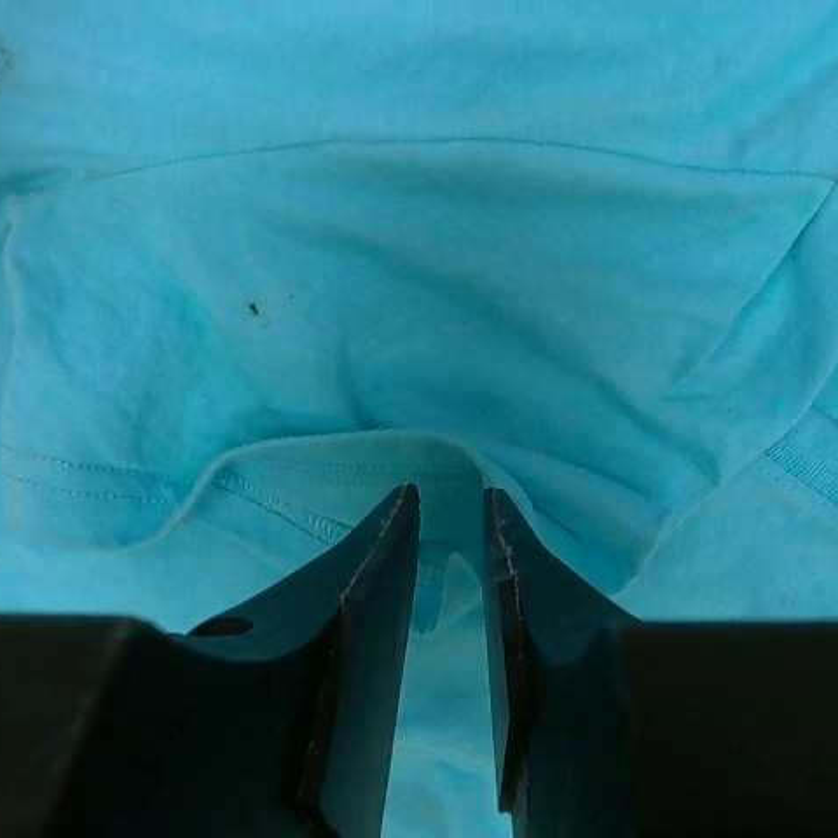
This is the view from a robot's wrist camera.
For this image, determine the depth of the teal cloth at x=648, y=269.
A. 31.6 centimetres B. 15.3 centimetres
B.
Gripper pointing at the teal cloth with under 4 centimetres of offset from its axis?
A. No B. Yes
A.
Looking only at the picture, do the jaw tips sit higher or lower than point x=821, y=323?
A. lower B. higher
A.
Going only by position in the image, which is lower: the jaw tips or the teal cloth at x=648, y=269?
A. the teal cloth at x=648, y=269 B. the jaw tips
B.
